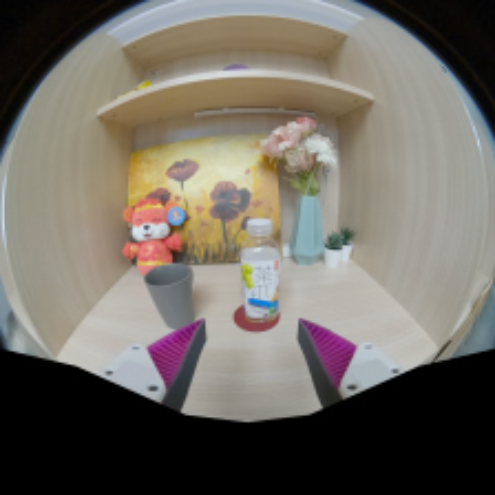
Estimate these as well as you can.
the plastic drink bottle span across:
0.06 metres
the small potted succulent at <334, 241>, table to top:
0.10 metres
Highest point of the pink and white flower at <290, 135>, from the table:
0.39 metres
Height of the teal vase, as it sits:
0.19 metres
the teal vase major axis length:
0.20 metres
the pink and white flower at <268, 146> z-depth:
0.44 metres
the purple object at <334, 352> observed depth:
0.10 metres
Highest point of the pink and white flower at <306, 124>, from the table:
0.41 metres
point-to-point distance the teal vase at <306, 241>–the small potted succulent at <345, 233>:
0.15 metres
